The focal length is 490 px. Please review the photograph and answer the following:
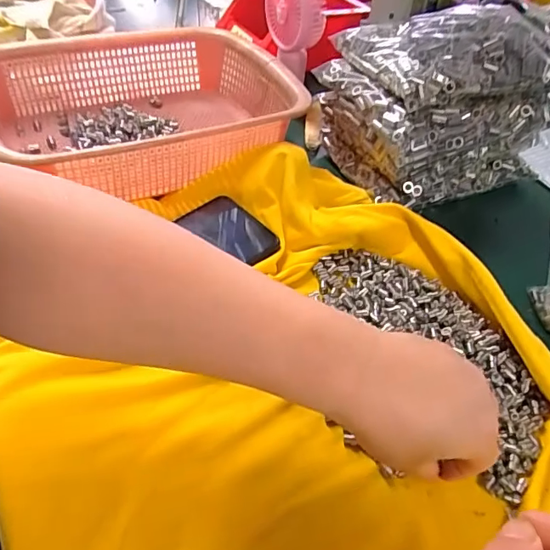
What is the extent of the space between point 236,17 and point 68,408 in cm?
59.9

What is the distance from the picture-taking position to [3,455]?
0.29 m

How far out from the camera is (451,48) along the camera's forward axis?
44.4 centimetres

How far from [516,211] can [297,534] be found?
17.86 inches

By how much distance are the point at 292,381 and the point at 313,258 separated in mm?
216

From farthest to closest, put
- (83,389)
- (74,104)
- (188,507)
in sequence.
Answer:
1. (74,104)
2. (83,389)
3. (188,507)

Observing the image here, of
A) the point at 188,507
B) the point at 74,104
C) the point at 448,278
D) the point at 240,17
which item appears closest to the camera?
the point at 188,507

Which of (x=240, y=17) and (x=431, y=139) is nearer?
(x=431, y=139)

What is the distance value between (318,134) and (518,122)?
0.680 feet

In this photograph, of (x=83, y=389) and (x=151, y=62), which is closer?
(x=83, y=389)

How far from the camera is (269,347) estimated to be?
21.8 centimetres

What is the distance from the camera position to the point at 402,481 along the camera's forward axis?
293 mm

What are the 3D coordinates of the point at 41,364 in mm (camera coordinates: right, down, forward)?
(-155, 60, 329)

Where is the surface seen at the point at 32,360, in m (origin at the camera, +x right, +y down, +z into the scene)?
(-0.162, 0.057, 0.330)

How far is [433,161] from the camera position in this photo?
0.46 metres

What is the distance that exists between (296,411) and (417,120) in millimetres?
271

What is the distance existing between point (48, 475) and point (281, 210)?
0.883 ft

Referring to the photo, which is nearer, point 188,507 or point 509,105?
point 188,507

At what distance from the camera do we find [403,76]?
42.7cm

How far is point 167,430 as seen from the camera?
0.31 m

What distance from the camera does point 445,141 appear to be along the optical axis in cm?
43.1

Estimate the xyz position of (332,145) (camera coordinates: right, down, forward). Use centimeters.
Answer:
(6.5, -14.2, 54.9)

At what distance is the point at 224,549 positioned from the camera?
0.26 meters
